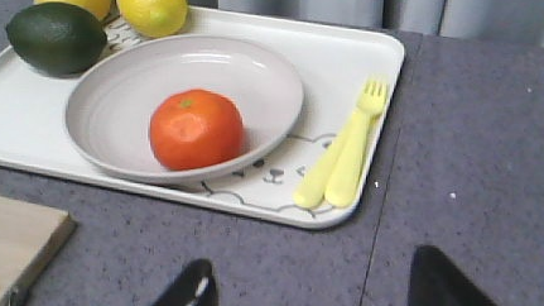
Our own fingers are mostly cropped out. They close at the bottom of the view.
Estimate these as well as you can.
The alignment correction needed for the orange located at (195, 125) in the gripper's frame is 8.7 centimetres left and 8.4 centimetres down.
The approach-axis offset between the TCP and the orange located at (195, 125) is 32.4 centimetres.
